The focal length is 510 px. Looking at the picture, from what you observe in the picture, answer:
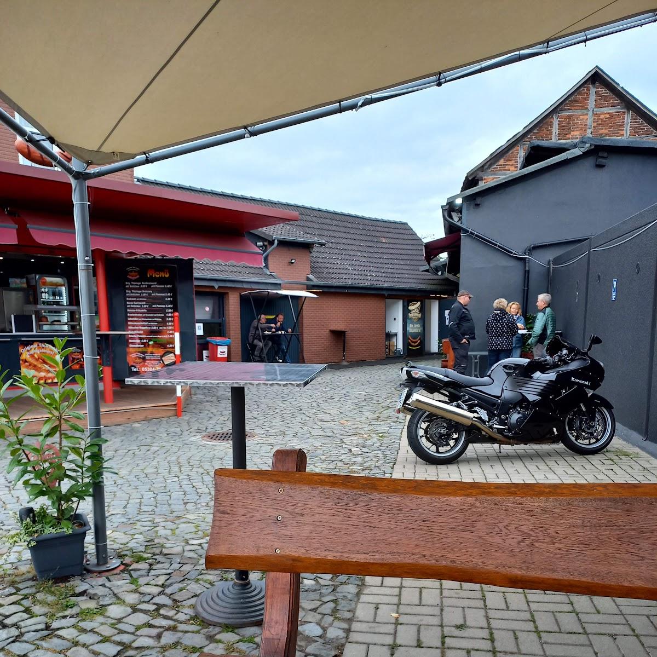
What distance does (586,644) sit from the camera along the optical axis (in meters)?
2.33

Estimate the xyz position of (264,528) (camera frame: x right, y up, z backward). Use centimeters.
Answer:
(-20, -61, -154)

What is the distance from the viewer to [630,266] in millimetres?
6082

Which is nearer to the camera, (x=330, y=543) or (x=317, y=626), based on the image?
(x=330, y=543)

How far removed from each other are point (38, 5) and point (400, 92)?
163 cm

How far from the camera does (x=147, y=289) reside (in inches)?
348

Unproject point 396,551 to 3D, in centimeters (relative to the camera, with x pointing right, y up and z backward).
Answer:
(19, -64, -146)

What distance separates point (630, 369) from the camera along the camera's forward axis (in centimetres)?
596

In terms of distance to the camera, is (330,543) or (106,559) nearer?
(330,543)

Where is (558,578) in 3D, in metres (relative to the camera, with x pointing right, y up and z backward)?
(0.62, -0.67, -1.36)

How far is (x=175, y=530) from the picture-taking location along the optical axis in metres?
3.70

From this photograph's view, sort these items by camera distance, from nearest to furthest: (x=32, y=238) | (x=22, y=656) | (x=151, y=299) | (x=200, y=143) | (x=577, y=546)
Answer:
1. (x=577, y=546)
2. (x=22, y=656)
3. (x=200, y=143)
4. (x=32, y=238)
5. (x=151, y=299)

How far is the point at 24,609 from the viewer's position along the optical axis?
8.69 ft

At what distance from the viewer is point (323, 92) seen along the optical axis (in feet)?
8.31

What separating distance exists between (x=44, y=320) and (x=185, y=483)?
5.79 meters

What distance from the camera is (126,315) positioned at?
8.75 metres

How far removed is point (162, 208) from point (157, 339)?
297cm

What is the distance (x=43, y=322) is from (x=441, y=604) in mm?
8536

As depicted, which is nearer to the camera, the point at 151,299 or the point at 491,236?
the point at 151,299

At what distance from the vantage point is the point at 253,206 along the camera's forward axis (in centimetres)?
745

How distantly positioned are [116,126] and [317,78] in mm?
1042

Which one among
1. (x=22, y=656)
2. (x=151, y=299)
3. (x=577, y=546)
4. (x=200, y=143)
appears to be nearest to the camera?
(x=577, y=546)

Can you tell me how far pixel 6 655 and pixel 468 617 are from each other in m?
2.20
